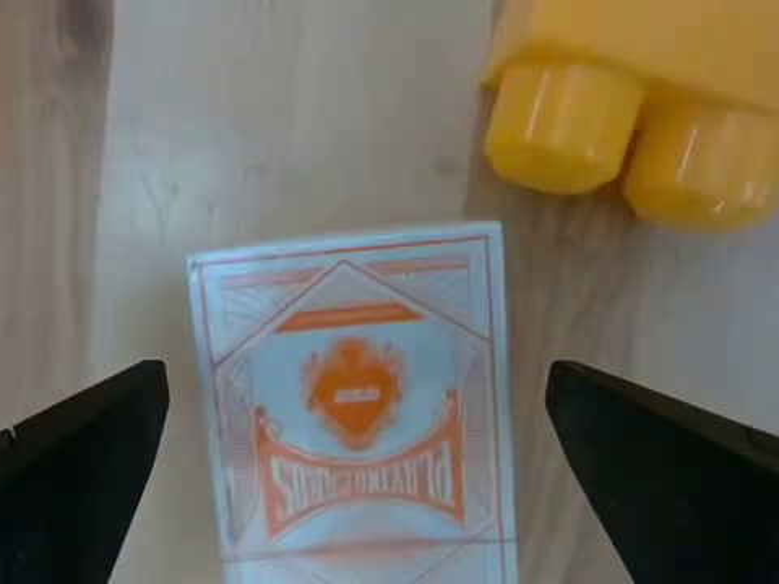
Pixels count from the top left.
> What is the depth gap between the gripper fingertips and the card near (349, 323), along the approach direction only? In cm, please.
0.9 cm.
